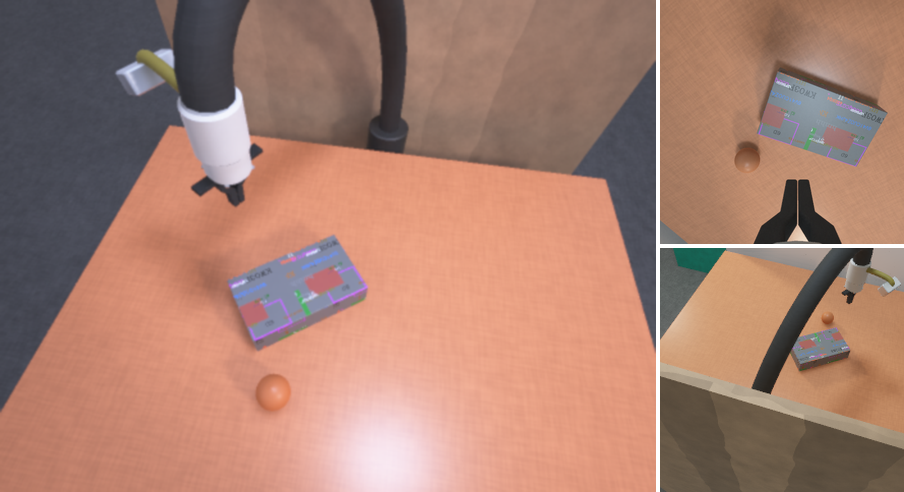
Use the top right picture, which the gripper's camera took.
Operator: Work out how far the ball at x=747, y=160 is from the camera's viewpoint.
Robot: ~15.0 inches
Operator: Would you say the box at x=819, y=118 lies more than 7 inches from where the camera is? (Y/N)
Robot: Y
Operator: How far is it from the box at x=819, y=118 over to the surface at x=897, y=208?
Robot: ~12.9 inches
